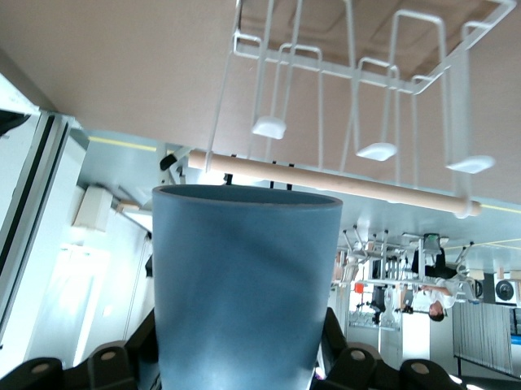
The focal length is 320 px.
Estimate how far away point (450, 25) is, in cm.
29.2
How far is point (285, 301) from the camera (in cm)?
10.2
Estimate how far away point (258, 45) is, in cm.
33.9
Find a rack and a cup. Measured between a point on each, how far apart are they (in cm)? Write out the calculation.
Rack: at (357, 73), depth ~ 35.6 cm
Cup: at (244, 284), depth ~ 9.8 cm
Difference across the image ~ 20.3 cm
Depth difference = 35.6 - 9.8 = 25.8 cm
Total distance = sqrt(difference across the image**2 + depth difference**2) = sqrt(20.3**2 + 25.8**2) = 32.8 cm
